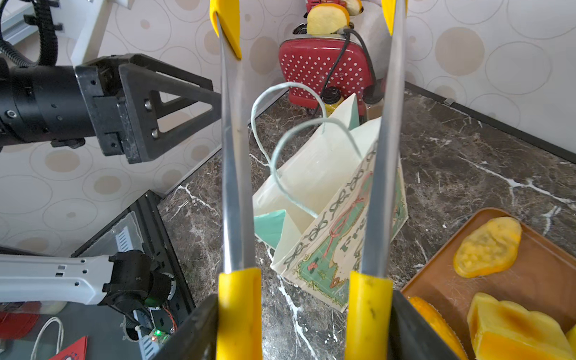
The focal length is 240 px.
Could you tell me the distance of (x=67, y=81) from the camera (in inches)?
7.73

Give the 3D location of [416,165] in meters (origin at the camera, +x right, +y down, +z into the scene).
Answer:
(0.281, -0.030, 0.499)

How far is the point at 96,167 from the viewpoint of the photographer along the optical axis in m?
0.64

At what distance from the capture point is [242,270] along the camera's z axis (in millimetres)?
80

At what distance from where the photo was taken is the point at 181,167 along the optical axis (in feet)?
2.54

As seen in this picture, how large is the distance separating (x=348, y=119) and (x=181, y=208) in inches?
22.01

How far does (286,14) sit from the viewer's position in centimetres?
70.0

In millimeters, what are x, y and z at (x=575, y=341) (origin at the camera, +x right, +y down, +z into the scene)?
(371, 194, 292)

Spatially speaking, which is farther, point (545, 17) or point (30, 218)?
point (30, 218)

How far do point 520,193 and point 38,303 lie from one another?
1081 millimetres

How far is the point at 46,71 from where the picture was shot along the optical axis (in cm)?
19.6

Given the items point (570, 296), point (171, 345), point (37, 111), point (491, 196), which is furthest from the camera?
point (491, 196)

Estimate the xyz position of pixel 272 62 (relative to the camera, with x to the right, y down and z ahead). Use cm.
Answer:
(-4.7, -35.6, 76.1)

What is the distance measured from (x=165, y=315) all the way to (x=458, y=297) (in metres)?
0.56

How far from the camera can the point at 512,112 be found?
0.47 meters

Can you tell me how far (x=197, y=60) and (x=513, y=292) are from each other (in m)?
0.80

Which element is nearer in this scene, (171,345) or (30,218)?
(171,345)

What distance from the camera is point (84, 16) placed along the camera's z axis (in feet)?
0.62

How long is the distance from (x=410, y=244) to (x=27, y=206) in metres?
0.86

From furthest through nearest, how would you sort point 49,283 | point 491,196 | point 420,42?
1. point 420,42
2. point 491,196
3. point 49,283

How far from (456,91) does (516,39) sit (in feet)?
0.52

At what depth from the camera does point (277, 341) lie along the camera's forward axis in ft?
1.46
